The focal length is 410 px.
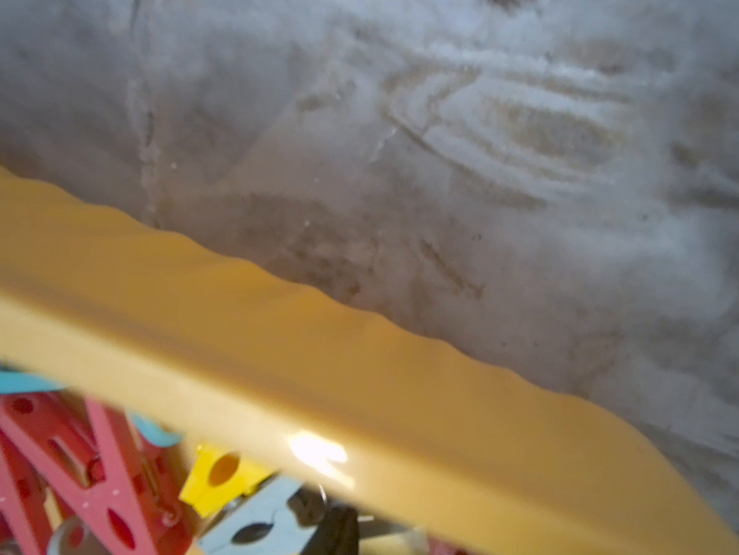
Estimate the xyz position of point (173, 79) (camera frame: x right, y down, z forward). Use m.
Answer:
(-0.043, -0.042, 0.105)

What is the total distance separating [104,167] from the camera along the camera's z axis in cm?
11.3

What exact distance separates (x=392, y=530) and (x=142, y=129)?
0.360ft

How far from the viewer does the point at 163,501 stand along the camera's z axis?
114 mm

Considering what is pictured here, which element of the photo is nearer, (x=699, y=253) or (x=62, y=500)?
(x=699, y=253)

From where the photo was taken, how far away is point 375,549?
0.362 ft

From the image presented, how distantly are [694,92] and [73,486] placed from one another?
0.17m

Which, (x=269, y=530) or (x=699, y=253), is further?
(x=269, y=530)

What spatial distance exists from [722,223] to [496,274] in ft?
0.17

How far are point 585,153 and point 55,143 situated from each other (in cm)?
12.5

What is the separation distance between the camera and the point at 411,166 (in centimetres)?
9.5

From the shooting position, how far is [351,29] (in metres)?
0.09

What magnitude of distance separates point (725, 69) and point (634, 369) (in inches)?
2.48

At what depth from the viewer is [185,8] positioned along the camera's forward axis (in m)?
0.10

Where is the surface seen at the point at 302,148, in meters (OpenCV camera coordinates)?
(-0.015, -0.028, 0.100)

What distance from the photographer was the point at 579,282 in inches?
3.54

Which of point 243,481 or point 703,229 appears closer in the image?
point 703,229

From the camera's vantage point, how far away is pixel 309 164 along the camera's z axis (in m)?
0.10

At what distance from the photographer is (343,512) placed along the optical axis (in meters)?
0.09

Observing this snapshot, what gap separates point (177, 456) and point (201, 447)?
0.01 m

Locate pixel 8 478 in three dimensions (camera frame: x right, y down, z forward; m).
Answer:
(-0.087, 0.046, 0.116)
